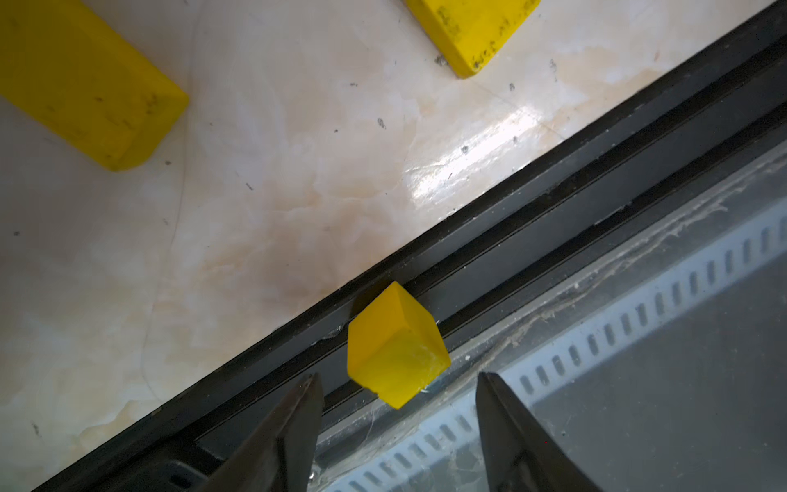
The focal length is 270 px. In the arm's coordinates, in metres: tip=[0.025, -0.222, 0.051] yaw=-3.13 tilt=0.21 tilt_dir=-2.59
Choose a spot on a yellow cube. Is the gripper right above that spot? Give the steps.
Yellow cube: at (397, 354)
Going straight down, the gripper lands at: (391, 364)
Error right in the image ≈ 0.002 m
Error up in the image ≈ 0.004 m
Image right, in the arm's axes = (cos(yaw), sin(yaw)) = (cos(-3.13), sin(-3.13)) = (-1.000, -0.012)
Image up, in the arm's axes = (-sin(yaw), cos(yaw)) = (0.012, -1.000)
Move = error right * image right + error up * image up = 0.002 * (-1.000, -0.012) + 0.004 * (0.012, -1.000) = (-0.002, -0.004) m
Goal = tip + move = (0.025, -0.222) + (-0.002, -0.004) = (0.023, -0.226) m
Length of the move = sqrt((-0.002)^2 + (-0.004)^2) = 0.004 m
Lined up (within 0.02 m)? 0.004 < 0.02, so yes
